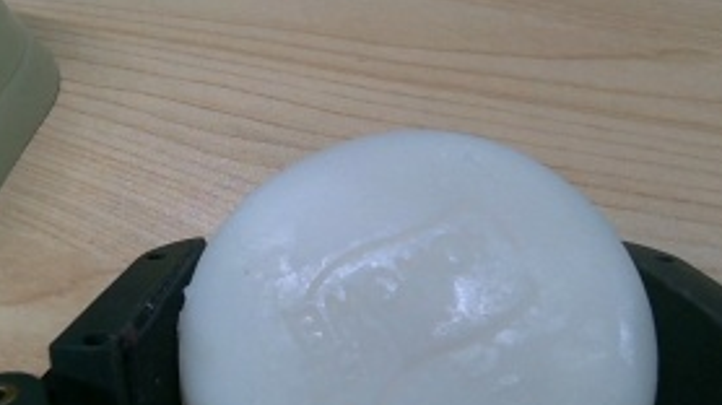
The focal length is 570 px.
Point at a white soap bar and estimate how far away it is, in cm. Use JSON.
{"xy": [419, 354], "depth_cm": 6.8}
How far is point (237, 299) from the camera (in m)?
0.074
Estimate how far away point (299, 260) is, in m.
0.074
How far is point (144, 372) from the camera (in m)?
0.069
